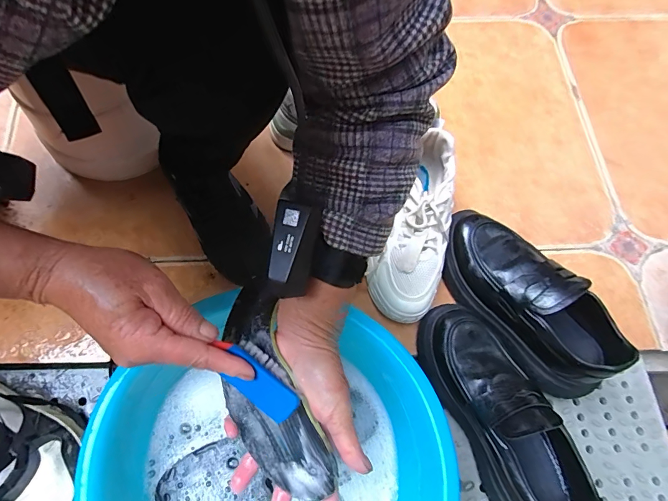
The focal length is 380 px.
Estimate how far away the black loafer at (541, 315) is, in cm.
49.9
